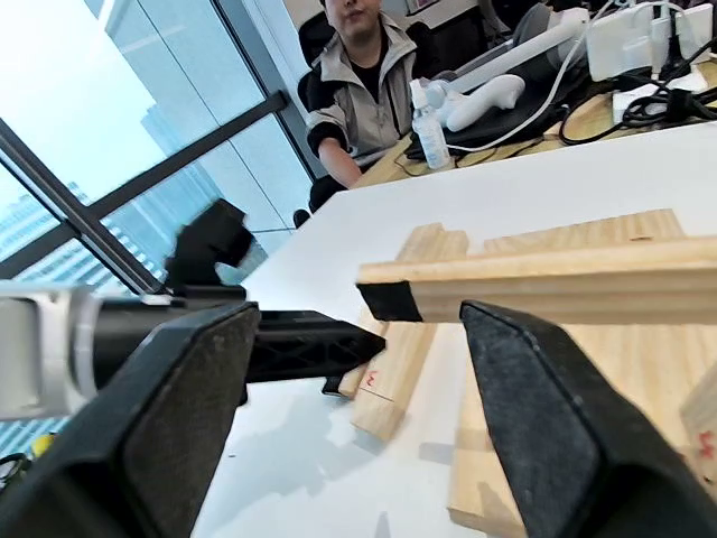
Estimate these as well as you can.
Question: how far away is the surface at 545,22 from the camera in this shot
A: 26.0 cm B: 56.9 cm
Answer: B

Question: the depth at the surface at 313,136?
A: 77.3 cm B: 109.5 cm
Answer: B

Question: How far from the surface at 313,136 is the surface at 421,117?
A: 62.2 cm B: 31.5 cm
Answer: A

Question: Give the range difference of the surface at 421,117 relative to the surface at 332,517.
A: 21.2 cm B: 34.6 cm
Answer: B

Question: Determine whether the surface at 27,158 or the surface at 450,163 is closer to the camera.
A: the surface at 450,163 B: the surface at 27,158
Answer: A

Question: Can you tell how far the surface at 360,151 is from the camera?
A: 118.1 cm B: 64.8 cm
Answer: A

